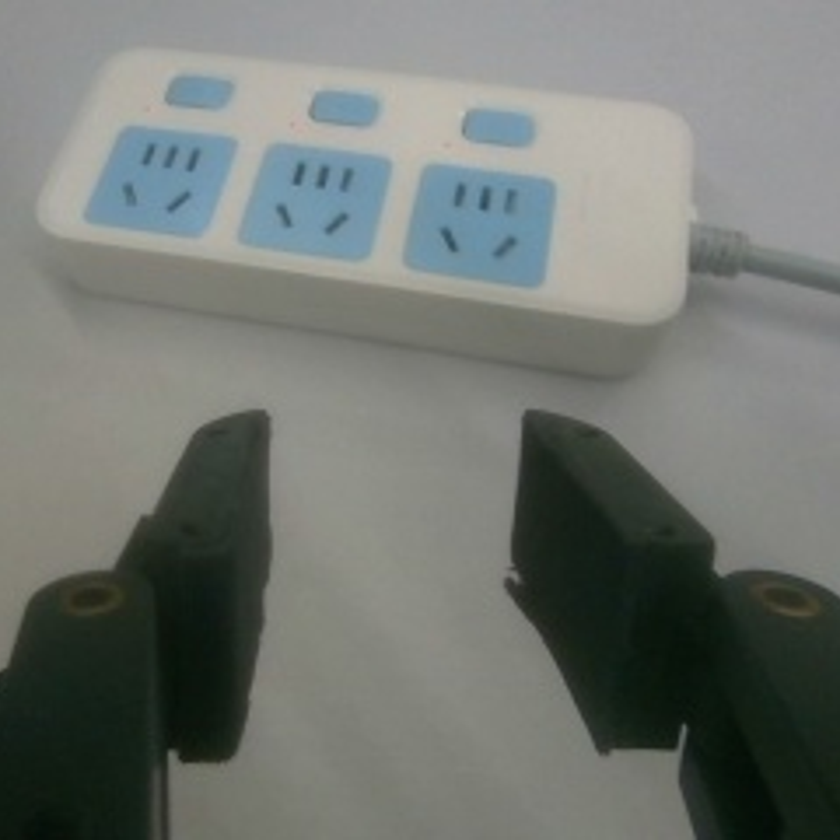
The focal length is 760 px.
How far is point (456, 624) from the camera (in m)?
0.18
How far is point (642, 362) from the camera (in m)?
0.20
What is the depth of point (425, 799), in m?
0.17
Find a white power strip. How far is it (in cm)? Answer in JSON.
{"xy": [435, 215], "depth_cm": 19.3}
